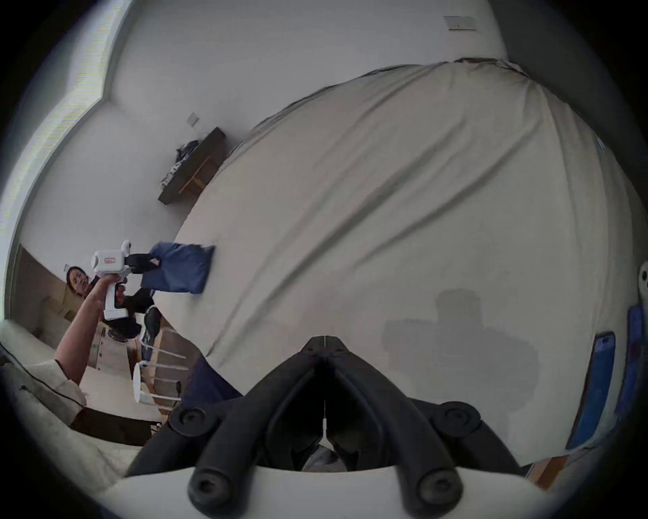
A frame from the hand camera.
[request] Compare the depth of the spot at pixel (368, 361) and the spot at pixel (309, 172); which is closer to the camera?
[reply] The spot at pixel (368, 361).
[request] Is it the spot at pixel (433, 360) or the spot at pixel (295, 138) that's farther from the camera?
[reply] The spot at pixel (295, 138).
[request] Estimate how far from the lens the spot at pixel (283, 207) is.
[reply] 44.0 cm.
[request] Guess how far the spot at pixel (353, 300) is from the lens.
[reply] 25.1 cm.
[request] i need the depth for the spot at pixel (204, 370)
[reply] 33.0 cm.
